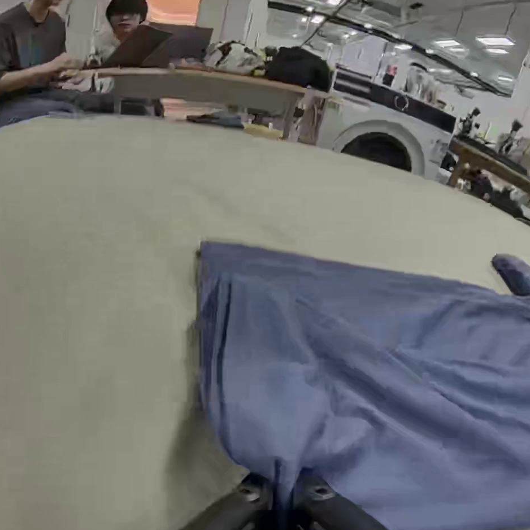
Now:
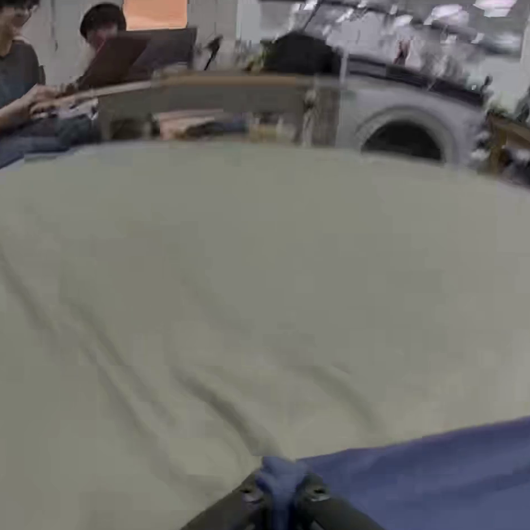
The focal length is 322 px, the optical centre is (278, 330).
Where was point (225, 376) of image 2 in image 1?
[231, 241]
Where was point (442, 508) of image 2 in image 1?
[373, 309]
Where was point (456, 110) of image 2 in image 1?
[427, 130]
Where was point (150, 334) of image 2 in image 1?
[178, 218]
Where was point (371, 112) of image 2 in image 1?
[352, 123]
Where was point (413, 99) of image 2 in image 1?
[391, 116]
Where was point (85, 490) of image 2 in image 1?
[131, 281]
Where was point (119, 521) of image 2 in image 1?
[155, 296]
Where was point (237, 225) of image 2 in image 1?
[237, 178]
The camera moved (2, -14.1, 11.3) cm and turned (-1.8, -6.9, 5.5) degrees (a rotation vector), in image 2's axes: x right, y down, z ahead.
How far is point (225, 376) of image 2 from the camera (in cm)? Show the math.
Same point in image 1: (231, 241)
Lens distortion: small
Without the rotation = (231, 241) rotated by (1.8, 6.9, -5.5) degrees = (261, 234)
Shift in y = 234 - 376 = -142 px
Pixels from centre = 234 - 330 = -96 px
Depth = (focal length * move down - pixels from centre * move ahead) / shift = (322 * (-14.1) - (-96) * 11.3) / (-142) = (-4540.2 - (-1084.8)) / (-142) = -3455.4 / (-142) = 24.3 cm
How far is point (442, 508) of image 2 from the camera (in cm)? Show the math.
Same point in image 1: (373, 309)
Lens distortion: too large to triangulate
Depth ~ 15.4 cm
